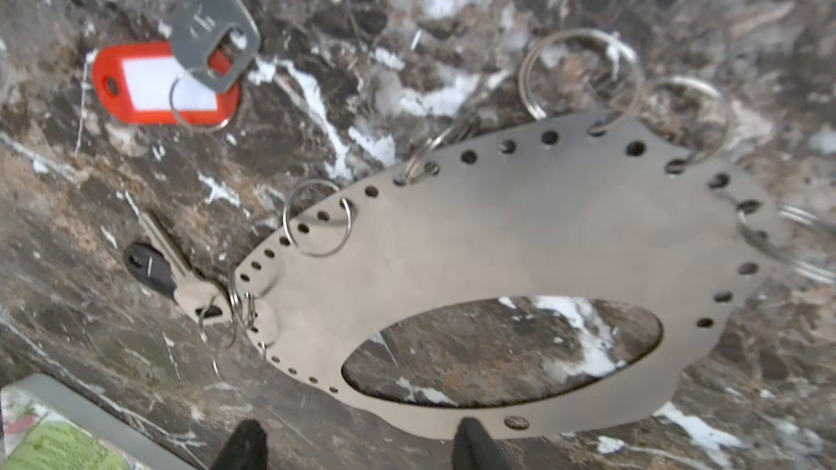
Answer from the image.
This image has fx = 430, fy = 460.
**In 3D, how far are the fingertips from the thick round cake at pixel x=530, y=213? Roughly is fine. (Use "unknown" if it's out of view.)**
unknown

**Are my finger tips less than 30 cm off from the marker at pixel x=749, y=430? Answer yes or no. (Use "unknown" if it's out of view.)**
unknown

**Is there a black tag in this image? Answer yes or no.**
Yes

